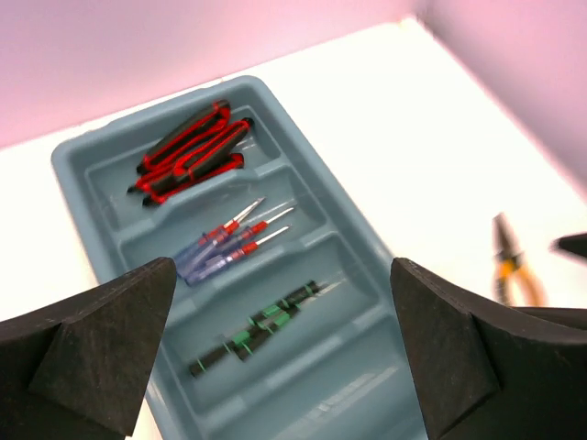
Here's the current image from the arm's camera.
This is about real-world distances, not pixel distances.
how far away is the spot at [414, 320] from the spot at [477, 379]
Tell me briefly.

approx 4.1 cm

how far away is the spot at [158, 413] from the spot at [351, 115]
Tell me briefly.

approx 51.9 cm

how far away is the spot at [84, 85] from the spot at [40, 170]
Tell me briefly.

approx 14.1 cm

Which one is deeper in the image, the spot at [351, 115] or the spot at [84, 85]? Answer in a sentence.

The spot at [351, 115] is further.

